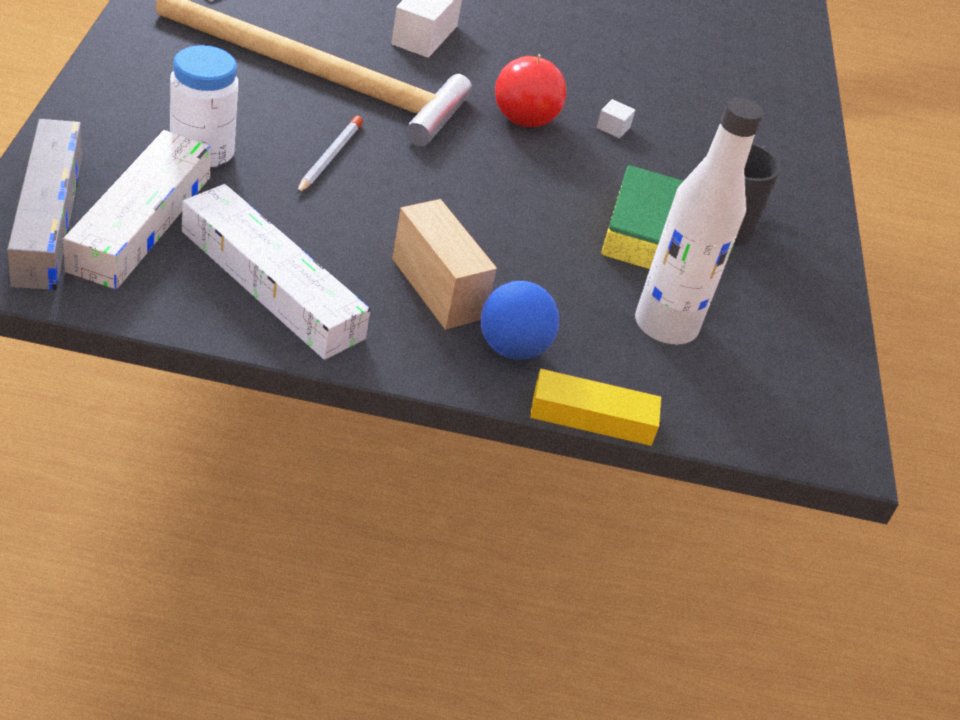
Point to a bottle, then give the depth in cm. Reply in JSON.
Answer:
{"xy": [700, 232], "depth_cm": 111.2}

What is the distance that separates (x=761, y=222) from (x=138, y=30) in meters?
0.683

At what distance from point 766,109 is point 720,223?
47.0cm

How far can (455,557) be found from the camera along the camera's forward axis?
1775 mm

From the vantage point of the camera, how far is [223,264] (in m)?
1.161

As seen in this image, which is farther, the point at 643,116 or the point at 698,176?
the point at 643,116

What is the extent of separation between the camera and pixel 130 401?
187.4cm

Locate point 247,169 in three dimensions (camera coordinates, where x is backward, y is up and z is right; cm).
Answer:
(-127.4, 18.2, -22.2)

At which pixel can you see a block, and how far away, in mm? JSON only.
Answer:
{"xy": [615, 118], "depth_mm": 1413}

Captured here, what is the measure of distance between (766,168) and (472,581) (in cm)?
71.1

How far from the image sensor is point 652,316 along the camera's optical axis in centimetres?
118.7

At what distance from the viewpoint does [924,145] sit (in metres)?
2.758

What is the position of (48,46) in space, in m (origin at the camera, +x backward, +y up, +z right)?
(-2.467, 0.579, -0.797)

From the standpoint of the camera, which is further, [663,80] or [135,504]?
[135,504]

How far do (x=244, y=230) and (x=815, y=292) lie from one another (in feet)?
1.793

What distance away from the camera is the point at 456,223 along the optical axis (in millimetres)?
1173

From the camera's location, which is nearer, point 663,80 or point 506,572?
point 663,80

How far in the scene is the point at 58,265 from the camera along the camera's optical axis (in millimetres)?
1114

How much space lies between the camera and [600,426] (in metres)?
1.094
